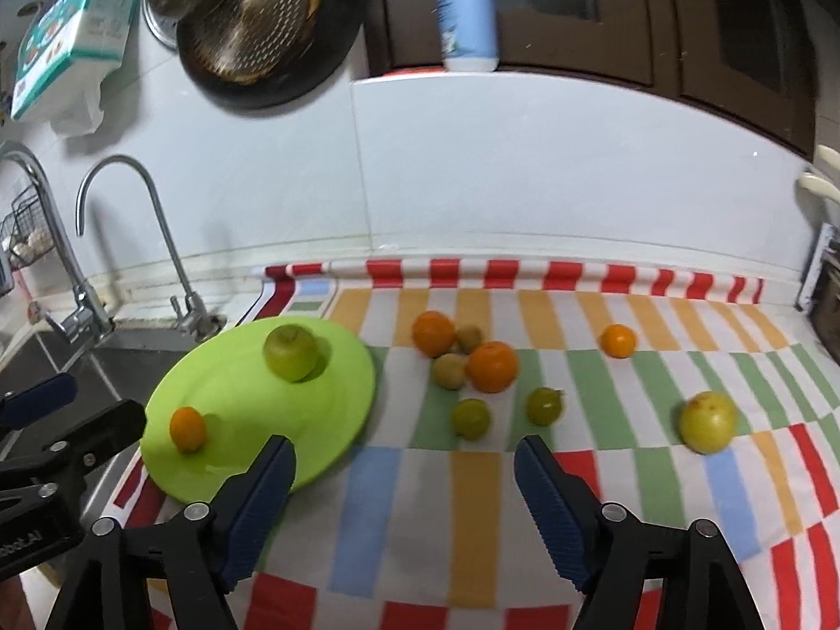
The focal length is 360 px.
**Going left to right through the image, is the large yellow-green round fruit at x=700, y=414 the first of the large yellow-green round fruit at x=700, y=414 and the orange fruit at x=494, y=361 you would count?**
no

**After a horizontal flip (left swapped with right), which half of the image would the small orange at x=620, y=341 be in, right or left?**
left

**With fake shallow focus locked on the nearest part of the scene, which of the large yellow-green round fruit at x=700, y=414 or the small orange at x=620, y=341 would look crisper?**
the large yellow-green round fruit

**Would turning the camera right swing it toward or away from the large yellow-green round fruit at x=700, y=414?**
toward

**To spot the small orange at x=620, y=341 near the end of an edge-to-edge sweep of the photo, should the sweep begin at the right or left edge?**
left

